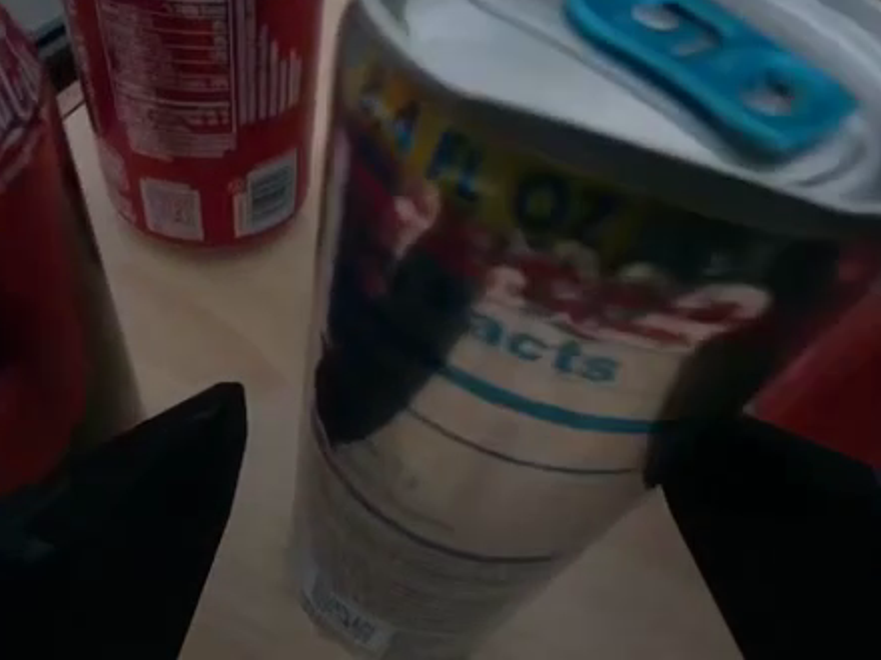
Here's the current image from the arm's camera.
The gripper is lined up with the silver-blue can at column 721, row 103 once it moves 1.8 centimeters to the right and 5.3 centimeters up.
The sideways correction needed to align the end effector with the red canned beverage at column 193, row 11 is 5.6 centimeters to the left.
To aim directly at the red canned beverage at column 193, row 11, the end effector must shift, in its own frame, up.
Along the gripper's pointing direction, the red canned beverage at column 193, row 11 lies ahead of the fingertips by 6.2 centimeters.
